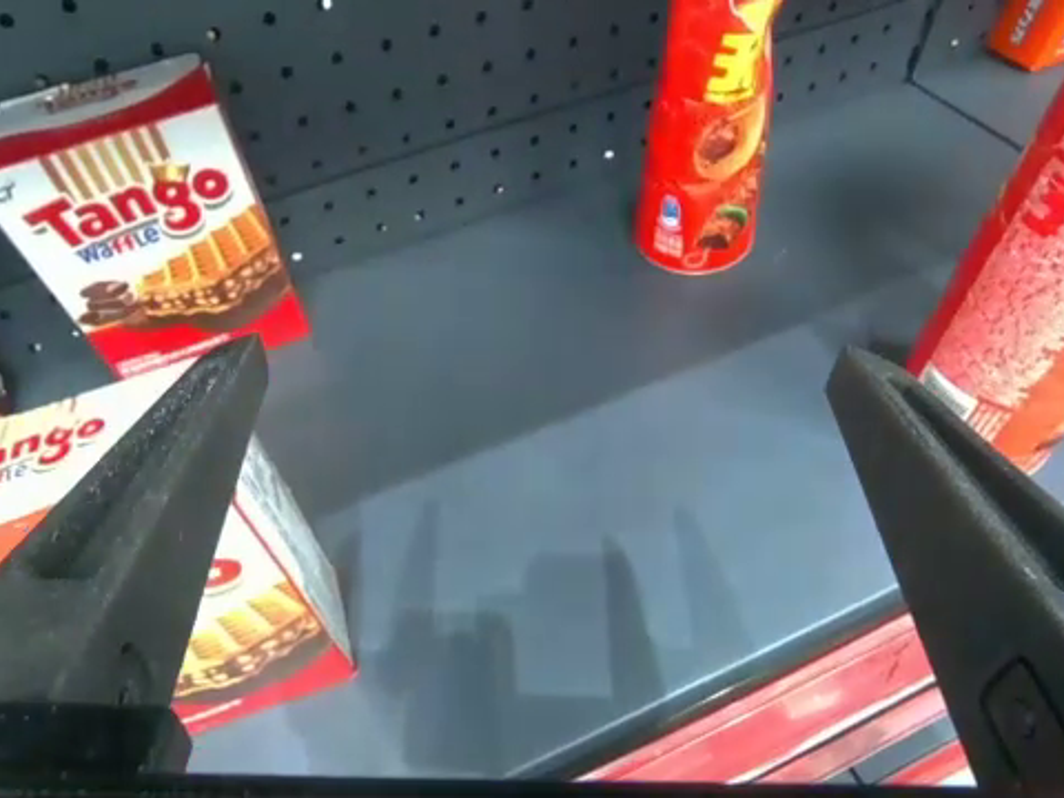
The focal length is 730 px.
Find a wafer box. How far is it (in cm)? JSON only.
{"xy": [103, 162], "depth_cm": 28.5}
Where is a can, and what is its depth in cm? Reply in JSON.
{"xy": [708, 123], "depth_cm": 32.4}
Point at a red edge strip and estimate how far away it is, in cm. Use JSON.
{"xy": [856, 699], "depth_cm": 28.7}
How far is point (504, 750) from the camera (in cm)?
25.8
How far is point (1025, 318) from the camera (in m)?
0.256
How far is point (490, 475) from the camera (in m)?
0.331
